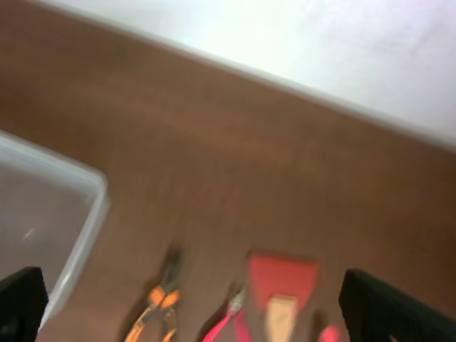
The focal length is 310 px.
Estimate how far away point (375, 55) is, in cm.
41.5
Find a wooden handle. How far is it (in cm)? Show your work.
Location: (280, 314)
Endpoints: (265, 317), (294, 320)
Span in the image = √((294 - 265)² + (320 - 317)²) = 29 px
Real span ≈ 3.8 cm
Distance = focal length · real span / span in the image = 310 · 3.8 / 29 = 40.6 cm
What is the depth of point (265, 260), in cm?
43.8
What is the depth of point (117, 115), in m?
0.495
